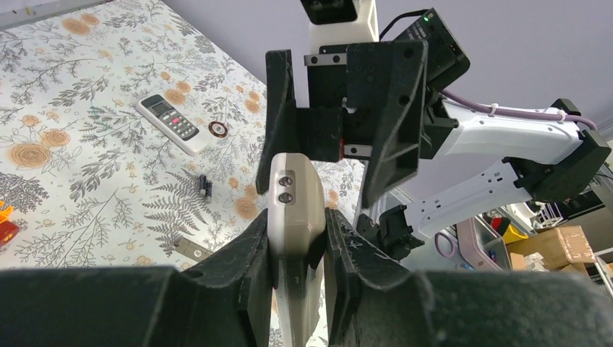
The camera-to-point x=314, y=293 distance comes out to 132 mm.
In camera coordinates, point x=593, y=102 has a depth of 671 mm.
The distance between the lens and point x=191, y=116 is 609 mm.
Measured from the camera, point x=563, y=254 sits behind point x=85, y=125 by 2297 mm.
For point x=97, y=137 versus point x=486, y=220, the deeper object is point x=486, y=220.
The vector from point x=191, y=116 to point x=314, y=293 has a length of 557 mm.
